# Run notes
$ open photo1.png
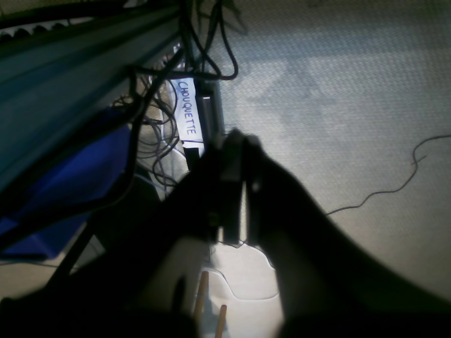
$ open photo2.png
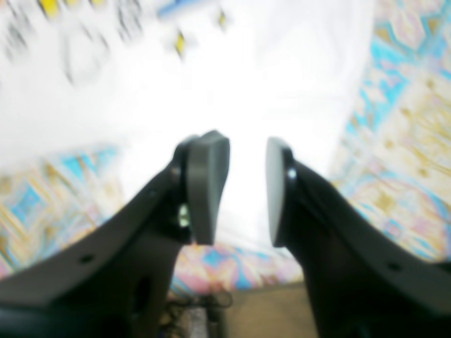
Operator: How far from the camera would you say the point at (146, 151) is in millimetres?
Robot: I'd say 234mm.
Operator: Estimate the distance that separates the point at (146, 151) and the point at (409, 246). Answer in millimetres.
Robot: Best guess: 231mm.
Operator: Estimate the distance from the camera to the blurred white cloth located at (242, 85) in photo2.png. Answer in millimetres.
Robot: Its depth is about 237mm.
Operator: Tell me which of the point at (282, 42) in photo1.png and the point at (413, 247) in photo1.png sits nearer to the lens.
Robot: Looks like the point at (282, 42) in photo1.png.
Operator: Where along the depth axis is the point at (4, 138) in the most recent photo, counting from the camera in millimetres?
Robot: It's about 255mm away.
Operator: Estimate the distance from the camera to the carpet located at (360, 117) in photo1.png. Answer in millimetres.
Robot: 585mm from the camera.
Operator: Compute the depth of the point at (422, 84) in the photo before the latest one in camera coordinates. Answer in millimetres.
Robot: Around 535mm.
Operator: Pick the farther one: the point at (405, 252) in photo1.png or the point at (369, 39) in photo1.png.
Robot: The point at (405, 252) in photo1.png is deeper.
